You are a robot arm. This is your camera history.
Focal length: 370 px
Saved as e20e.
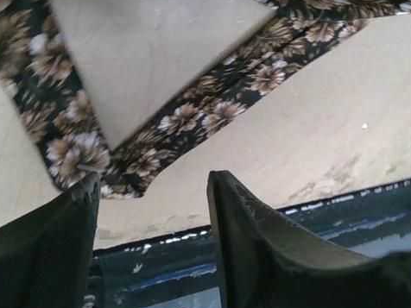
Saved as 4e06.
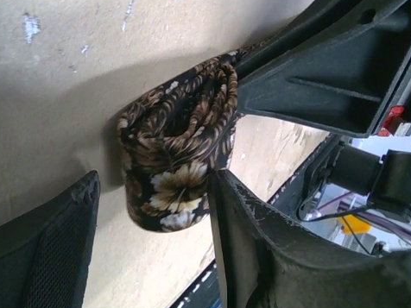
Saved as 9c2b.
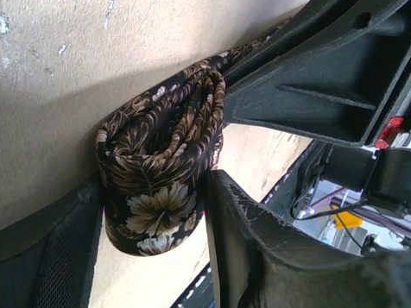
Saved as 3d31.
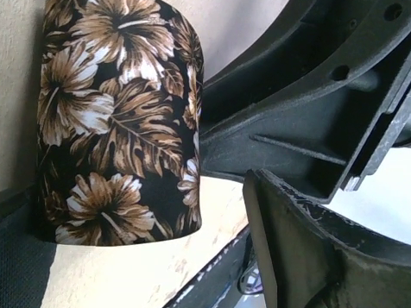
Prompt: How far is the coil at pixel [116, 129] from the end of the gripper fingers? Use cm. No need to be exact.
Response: Distance is 5 centimetres.

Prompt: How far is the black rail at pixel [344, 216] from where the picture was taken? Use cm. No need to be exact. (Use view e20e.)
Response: I'd estimate 41 centimetres.

